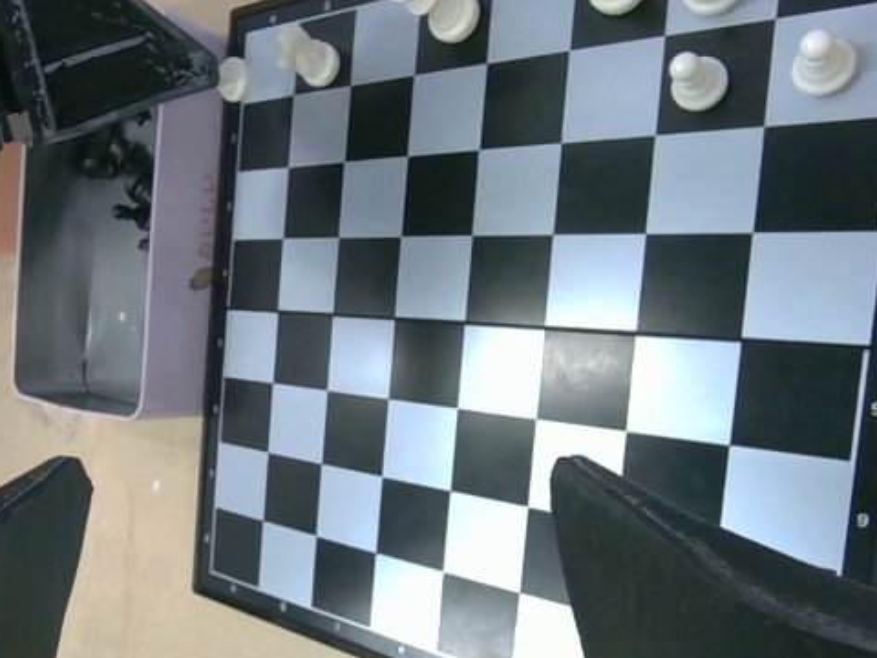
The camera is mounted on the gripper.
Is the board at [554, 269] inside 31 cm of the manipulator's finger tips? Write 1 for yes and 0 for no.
1

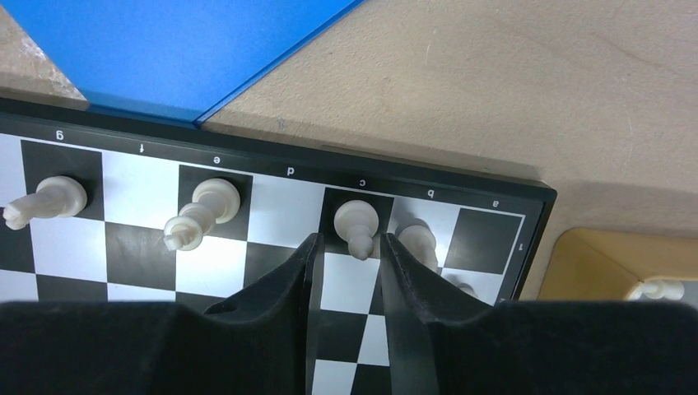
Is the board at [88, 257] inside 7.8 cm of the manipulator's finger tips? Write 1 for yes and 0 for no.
0

